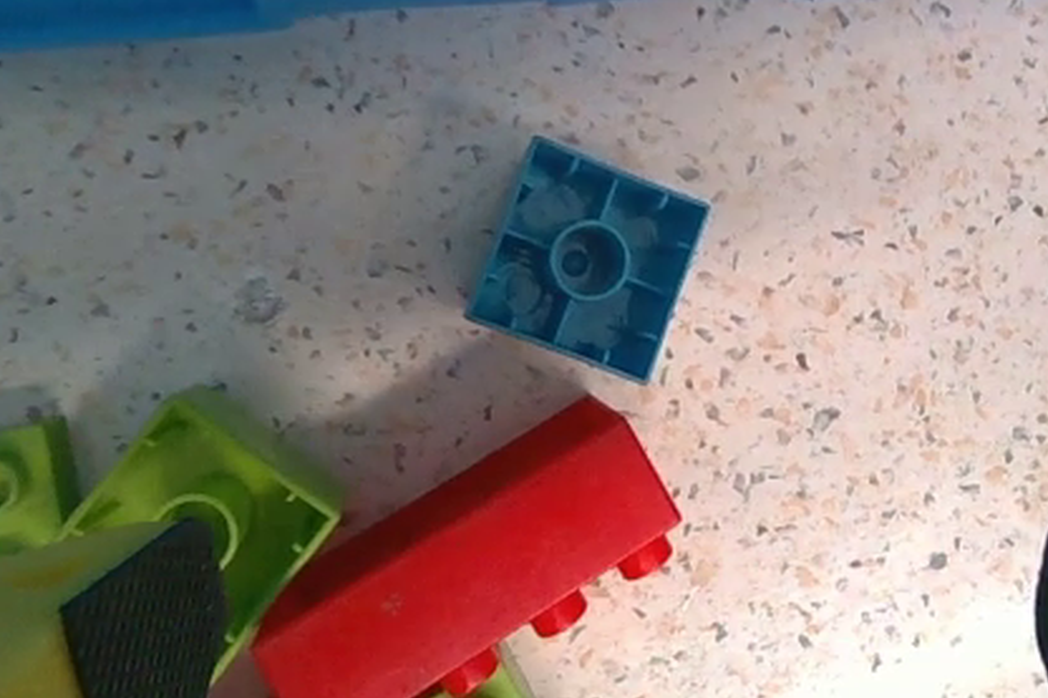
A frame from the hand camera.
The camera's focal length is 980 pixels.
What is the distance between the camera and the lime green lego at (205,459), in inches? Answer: 5.9 in
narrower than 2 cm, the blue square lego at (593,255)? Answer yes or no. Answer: no
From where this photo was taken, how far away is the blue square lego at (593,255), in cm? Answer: 16.4 cm
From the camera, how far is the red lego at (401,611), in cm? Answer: 14.3 cm
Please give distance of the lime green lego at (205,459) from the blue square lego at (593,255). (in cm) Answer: 6.9 cm
